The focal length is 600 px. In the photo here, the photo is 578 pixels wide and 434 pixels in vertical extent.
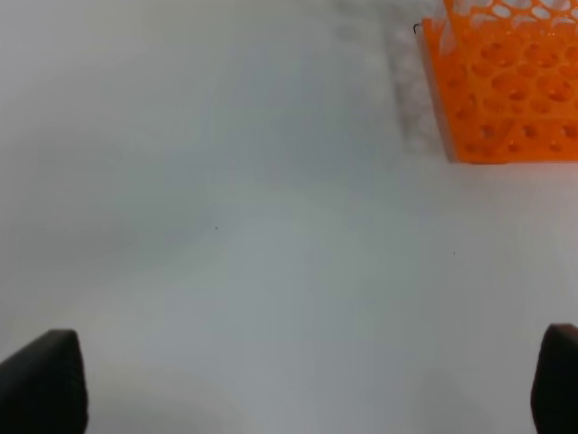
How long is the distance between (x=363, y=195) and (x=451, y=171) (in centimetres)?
7.0

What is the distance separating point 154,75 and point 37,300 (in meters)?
0.20

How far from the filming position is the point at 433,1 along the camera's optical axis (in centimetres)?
54.3

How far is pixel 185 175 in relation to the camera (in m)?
0.41

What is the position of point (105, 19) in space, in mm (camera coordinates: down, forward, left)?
(-162, 499, 151)

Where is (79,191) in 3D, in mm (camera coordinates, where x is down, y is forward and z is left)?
(-17, 397, 137)

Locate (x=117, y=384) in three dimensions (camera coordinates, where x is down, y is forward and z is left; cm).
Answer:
(9.0, 32.7, 9.2)

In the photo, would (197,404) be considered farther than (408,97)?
No

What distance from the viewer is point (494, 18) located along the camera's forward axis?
1.548ft

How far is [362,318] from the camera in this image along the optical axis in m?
0.36

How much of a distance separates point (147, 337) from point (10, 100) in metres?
0.22

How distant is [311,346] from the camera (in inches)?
13.79

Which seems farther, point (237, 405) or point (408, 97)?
point (408, 97)

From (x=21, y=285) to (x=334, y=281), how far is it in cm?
18.6

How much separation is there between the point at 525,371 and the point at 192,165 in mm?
249

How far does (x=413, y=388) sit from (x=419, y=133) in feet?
0.65

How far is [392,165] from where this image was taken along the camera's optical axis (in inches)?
17.09

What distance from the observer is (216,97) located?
459 mm

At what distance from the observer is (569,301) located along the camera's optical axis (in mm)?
383

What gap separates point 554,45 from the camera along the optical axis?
46.6 centimetres
